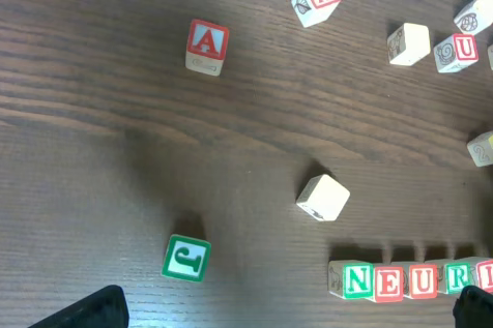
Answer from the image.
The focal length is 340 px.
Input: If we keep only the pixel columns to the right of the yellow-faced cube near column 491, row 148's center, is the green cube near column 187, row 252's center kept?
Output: No
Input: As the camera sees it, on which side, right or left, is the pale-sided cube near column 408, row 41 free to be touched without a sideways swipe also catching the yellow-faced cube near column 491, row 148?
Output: Left
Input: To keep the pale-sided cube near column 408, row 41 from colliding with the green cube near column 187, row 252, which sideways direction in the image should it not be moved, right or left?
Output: Left
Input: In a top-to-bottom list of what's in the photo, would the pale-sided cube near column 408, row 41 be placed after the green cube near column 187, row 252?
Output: No
